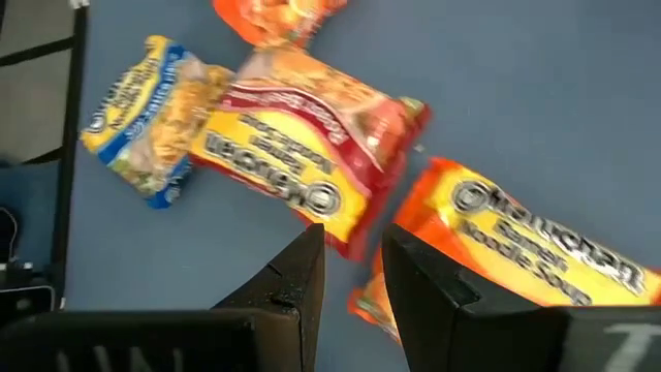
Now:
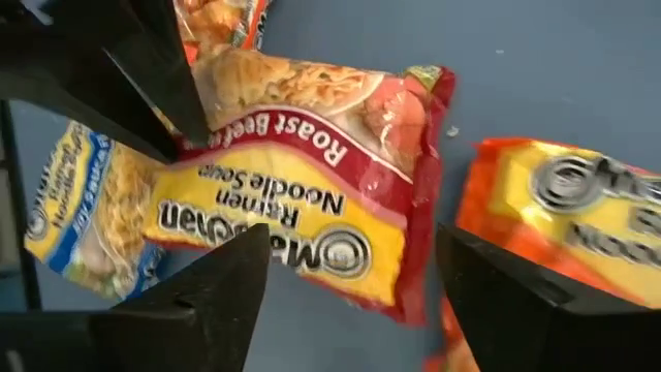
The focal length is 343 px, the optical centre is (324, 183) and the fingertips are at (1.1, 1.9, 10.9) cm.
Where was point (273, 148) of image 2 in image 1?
[298, 120]
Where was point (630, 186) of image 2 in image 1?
[503, 207]
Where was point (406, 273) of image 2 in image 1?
[360, 226]
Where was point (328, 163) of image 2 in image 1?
[333, 142]
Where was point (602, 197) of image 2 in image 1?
[486, 210]
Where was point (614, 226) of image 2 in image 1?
[485, 227]
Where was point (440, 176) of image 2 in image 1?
[401, 173]
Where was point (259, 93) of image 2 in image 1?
[299, 80]
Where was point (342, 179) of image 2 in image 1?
[338, 154]
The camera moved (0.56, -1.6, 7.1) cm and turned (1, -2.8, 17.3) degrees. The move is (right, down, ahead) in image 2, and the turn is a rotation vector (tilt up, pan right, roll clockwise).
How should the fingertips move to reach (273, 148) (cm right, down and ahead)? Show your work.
Same point in image 1: (298, 120)
Lens distortion: small
Corrected for the turn = (298, 120) rotated by (-1, 2.8, -17.3) degrees = (298, 134)
Disparity in x = 298 - 273 = 25 px
Pixels from centre = 298 - 324 = -26 px
Depth = (focal length * move right - pixels from centre * move ahead) / disparity = (343 * 0.56 - (-26) * 7.1) / 25 = (192.08 - (-184.6)) / 25 = 376.68 / 25 = 15.1 cm
Right of the camera = (x - centre x) * depth / focal length = (273 - 324) * 15.1 / 343 = -2.2 cm
Down from the camera = (y - centre y) * depth / focal length = (148 - 183) * 15.1 / 343 = -1.5 cm
Offset = (right, down, depth) - fingertips = (-2.2, -1.5, 15.1) - (1.1, 1.9, 10.9) = (-3.3, -3.4, 4.2) cm
Between the fingers? no
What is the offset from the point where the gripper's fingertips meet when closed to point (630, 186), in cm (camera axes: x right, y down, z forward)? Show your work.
Same point in image 1: (503, 207)
Lens distortion: small
Corrected for the turn = (503, 207) rotated by (-1, 2.8, -17.3) degrees = (525, 155)
Disparity in x = 525 - 630 = -105 px
Pixels from centre = 525 - 324 = 201 px
Depth = (focal length * move right - pixels from centre * move ahead) / disparity = (343 * 0.56 - 201 * 7.1) / (-105) = (192.08 - 1427.1) / (-105) = -1235.02 / (-105) = 11.8 cm
Right of the camera ~ 10.7 cm
Down from the camera ~ 0.1 cm
Offset = (right, down, depth) - fingertips = (10.7, 0.1, 11.8) - (1.1, 1.9, 10.9) = (9.6, -1.8, 0.9) cm
Between the fingers? no
